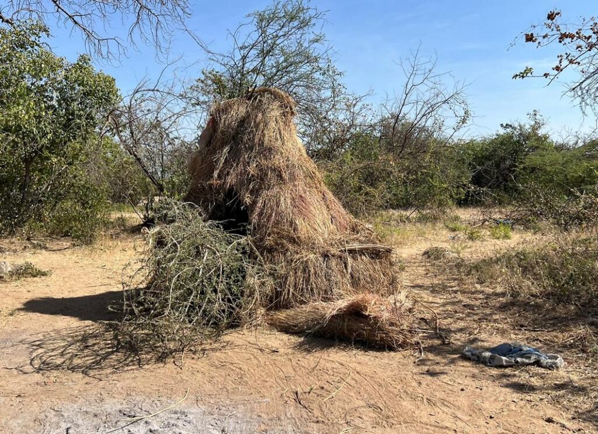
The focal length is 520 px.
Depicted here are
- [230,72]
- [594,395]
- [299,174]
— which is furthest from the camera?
[230,72]

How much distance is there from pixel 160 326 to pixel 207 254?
775 mm

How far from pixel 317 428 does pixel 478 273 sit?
4643 millimetres

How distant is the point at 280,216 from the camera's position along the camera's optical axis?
564 cm

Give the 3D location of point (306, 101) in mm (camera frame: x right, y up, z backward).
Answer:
(179, 2834, -12805)

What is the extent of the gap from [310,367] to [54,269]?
608 cm

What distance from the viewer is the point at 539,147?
60.7 feet

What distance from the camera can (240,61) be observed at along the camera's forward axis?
12344 mm

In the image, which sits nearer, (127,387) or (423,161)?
(127,387)

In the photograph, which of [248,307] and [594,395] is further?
[248,307]

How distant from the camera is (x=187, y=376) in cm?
419

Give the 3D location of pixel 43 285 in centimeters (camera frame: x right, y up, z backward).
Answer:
(-371, -100, -757)

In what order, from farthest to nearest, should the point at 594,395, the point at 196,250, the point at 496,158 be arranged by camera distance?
the point at 496,158
the point at 196,250
the point at 594,395

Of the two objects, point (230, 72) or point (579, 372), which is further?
point (230, 72)

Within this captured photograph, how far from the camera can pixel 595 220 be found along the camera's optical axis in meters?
6.69

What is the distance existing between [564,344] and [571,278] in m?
1.44

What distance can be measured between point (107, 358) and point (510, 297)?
4537 millimetres

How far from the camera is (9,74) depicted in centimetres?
872

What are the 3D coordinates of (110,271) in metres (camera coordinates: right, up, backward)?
(-3.12, -0.89, -8.62)

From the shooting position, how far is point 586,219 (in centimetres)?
690

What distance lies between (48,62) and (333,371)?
8.46 metres

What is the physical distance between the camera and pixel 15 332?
5426mm

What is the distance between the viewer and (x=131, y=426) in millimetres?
3484
